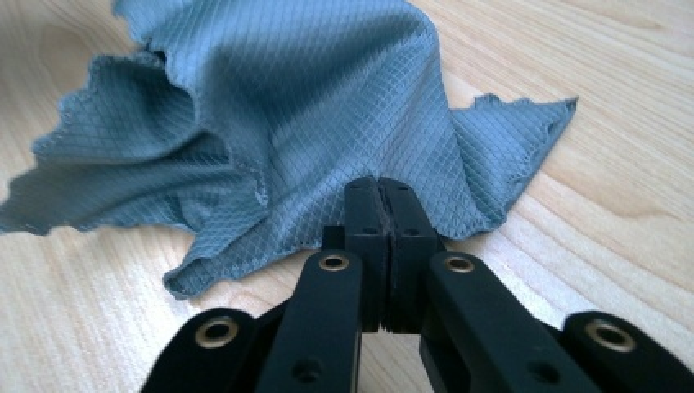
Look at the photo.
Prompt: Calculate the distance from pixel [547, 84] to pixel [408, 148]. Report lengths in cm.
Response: 8.7

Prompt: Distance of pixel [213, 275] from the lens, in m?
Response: 0.100

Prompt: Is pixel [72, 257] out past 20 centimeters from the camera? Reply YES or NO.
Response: NO.

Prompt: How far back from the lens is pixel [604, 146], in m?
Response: 0.138

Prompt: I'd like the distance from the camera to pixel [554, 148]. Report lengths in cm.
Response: 13.4

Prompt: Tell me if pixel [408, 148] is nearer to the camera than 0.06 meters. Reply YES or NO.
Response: NO.

